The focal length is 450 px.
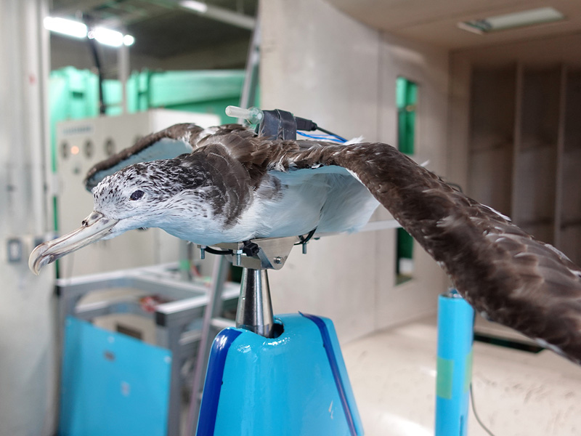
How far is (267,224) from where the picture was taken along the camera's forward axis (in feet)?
1.76

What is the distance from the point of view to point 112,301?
2.16 metres

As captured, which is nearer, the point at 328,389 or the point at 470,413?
the point at 328,389

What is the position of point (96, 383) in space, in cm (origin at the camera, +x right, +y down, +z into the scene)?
(-74, 63, 171)

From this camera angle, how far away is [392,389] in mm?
1362

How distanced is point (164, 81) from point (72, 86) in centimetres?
96

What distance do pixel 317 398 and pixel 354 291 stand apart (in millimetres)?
1143

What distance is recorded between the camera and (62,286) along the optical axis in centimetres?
178

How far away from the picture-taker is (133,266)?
2426mm

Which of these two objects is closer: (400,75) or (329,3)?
(329,3)

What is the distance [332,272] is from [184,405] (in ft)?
3.33

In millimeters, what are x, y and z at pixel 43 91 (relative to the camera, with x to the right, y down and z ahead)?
(-930, -475, 1689)

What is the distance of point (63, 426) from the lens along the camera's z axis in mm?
1838

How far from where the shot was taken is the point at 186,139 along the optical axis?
675 millimetres

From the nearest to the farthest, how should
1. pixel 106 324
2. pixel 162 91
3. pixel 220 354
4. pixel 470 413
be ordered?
1. pixel 220 354
2. pixel 470 413
3. pixel 106 324
4. pixel 162 91

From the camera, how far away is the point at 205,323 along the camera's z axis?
1.59m

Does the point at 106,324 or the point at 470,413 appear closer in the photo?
the point at 470,413

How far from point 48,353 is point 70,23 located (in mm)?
2934

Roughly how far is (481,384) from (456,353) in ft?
2.50

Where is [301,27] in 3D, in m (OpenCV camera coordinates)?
(0.03, -0.58, 1.36)

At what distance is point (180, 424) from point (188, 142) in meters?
1.22

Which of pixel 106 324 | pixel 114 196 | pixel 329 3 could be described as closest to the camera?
pixel 114 196

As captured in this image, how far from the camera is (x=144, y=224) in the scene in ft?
1.58
